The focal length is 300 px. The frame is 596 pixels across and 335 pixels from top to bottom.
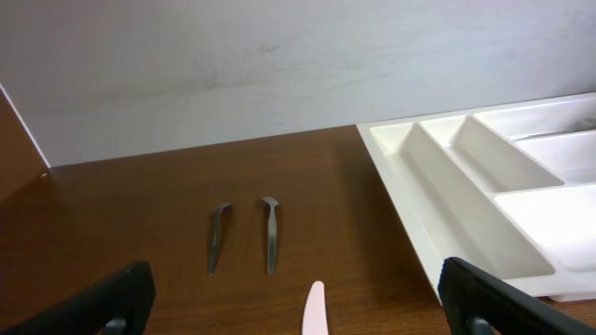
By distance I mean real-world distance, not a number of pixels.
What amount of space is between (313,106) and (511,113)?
334 millimetres

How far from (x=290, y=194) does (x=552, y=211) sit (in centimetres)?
30.0

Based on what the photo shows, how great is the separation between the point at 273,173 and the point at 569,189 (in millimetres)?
366

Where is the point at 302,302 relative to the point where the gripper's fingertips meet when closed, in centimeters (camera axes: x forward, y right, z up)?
(18.5, 0.4, -9.1)

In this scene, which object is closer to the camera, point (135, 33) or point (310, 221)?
point (310, 221)

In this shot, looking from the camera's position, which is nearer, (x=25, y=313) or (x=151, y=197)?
(x=25, y=313)

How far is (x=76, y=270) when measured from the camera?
359 mm

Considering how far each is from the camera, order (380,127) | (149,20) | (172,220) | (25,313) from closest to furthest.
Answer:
(25,313) < (172,220) < (380,127) < (149,20)

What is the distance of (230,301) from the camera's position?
29.1 centimetres

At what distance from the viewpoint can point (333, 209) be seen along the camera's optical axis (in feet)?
1.279

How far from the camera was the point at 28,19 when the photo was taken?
0.518 meters

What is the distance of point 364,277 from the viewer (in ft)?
0.965

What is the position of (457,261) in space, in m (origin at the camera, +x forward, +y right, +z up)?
(0.087, 0.046, -0.027)

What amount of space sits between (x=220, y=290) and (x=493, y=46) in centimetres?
61.8

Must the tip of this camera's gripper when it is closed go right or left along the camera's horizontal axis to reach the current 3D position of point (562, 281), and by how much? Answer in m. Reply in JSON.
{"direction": "right", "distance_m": 0.190}

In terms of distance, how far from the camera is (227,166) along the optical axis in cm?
53.9

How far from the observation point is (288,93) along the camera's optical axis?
58.8cm

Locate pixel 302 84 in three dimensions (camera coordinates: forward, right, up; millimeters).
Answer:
(580, 6, 162)

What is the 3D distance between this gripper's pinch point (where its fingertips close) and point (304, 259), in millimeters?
238

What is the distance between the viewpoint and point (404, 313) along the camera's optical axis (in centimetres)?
25.7

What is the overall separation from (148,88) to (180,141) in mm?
118

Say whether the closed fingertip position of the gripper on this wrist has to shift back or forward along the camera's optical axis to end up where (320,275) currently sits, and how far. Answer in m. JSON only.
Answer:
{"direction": "forward", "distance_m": 0.208}

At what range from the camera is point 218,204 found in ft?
1.435

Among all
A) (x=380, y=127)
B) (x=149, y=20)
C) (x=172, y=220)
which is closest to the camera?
(x=172, y=220)

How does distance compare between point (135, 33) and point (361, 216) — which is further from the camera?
point (135, 33)

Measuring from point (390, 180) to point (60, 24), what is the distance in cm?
61.1

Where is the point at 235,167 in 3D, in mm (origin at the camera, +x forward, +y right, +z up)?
(528, -112, 1)
